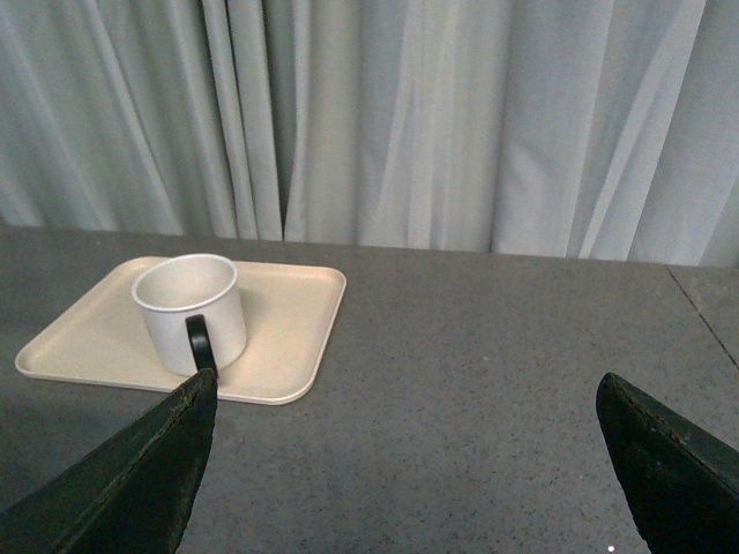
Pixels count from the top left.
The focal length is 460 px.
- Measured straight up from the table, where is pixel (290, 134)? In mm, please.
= 158
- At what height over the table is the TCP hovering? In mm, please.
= 244
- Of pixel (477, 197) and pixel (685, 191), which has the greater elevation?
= pixel (685, 191)
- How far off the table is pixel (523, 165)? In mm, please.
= 133
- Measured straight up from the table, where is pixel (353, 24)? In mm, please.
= 285
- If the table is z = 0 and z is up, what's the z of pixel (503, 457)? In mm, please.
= 0
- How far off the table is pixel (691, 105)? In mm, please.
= 209
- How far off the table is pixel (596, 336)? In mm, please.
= 0
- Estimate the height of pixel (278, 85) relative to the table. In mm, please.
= 219
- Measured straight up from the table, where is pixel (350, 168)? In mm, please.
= 112
